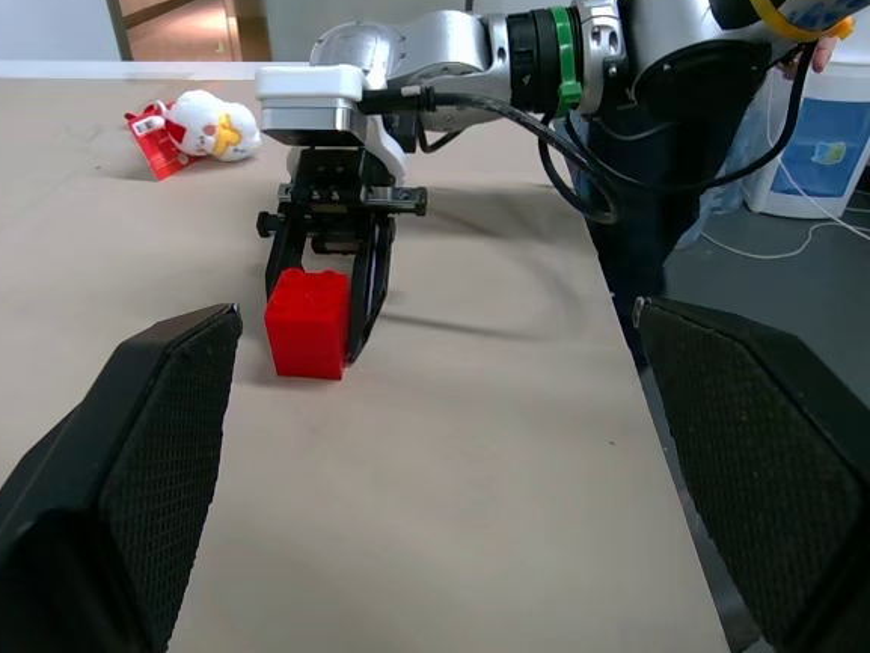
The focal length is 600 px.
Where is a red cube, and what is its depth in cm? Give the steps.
Location: (308, 323)
Opposite edges: (302, 377), (310, 272)
Span in pixels = √((310 − 302)² + (377 − 272)²) = 105 px
Actual span ≈ 4.8 cm
Depth = focal length × actual span ÷ span in pixels = 600 × 4.8 ÷ 105 = 27.4 cm
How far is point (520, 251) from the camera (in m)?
0.365
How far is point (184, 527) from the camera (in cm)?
7.4
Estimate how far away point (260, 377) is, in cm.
27.7
